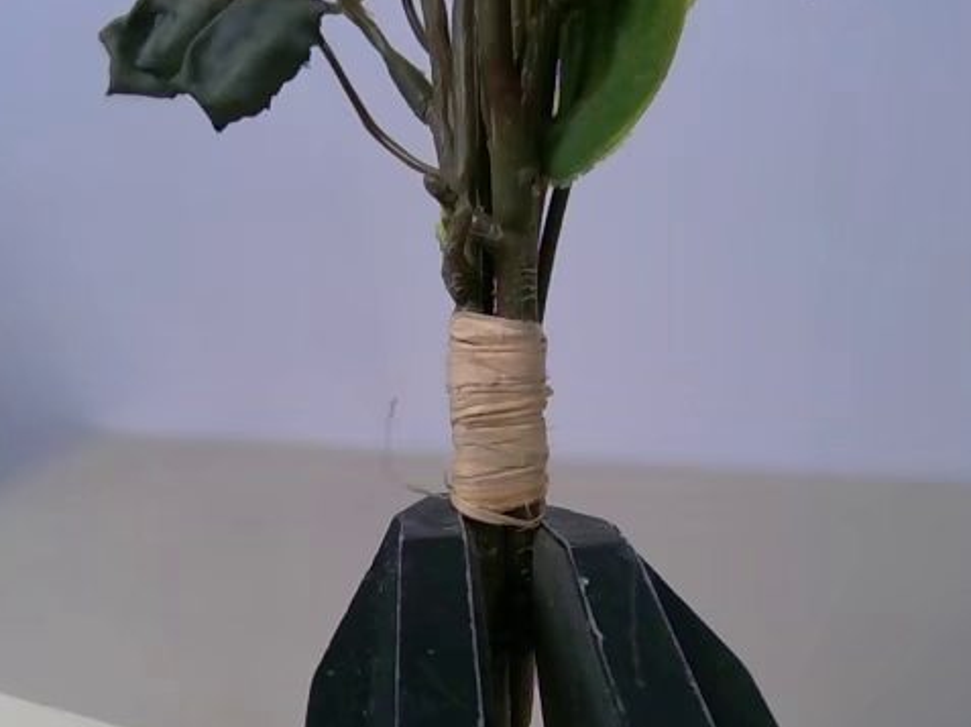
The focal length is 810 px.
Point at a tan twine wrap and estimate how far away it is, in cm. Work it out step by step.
Location: (497, 416)
Opposite edges: (499, 318), (499, 524)
Apparent size = 524 - 318 = 206 px
Real size ≈ 2.3 cm
Depth = focal length · real size / apparent size = 810 · 2.3 / 206 = 9.0 cm
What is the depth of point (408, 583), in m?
0.074
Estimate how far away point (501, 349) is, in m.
0.091
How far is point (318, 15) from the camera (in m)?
0.106
